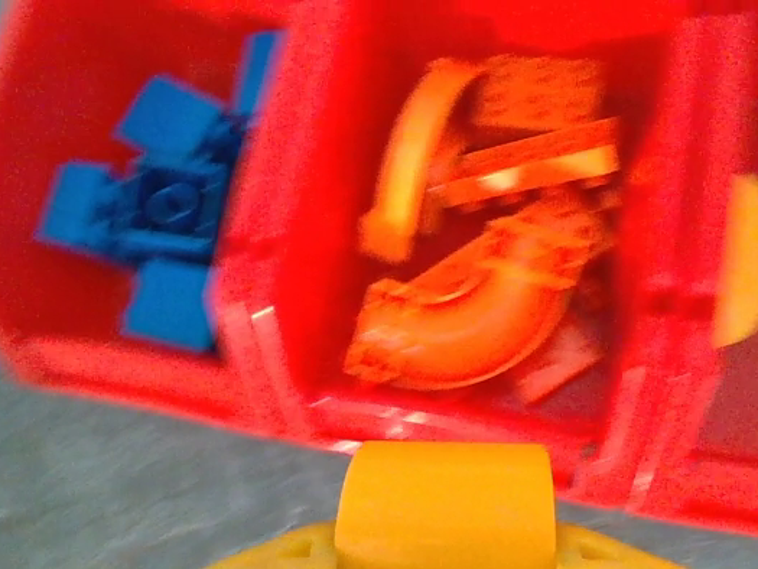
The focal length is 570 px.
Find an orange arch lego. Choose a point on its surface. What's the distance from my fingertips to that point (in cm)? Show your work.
Where the fingertips would meet: at (457, 554), depth ≈ 9.3 cm
Orange arch lego: at (425, 338), depth ≈ 19.4 cm
Ahead = object depth - fingertip depth = 19.4 - 9.3 = 10.1 cm
Right of the fingertips ≈ -1.1 cm
Down from the fingertips ≈ -3.6 cm
Straight-line distance = √(ahead² + right² + down²) = √(10.1² + (-1.1)² + (-3.6)²) = 10.8 cm
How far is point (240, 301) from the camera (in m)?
0.164
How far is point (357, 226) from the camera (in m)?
0.212
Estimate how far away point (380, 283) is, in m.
0.193
